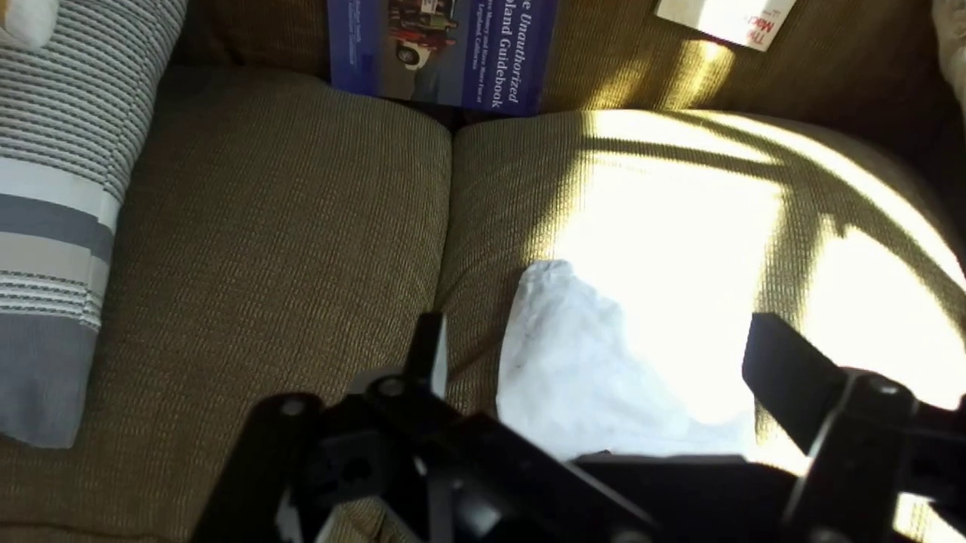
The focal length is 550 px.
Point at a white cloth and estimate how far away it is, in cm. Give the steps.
Pixel: (589, 398)
Endpoints: (506, 331), (748, 455)
Size in pixels = √((748 − 506)² + (455 − 331)²) = 272 px
Actual size ≈ 18.9 cm
Depth = focal length × actual size ÷ size in pixels = 550 × 18.9 ÷ 272 = 38.2 cm
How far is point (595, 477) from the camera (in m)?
0.088
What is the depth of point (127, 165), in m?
0.413
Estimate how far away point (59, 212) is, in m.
0.353
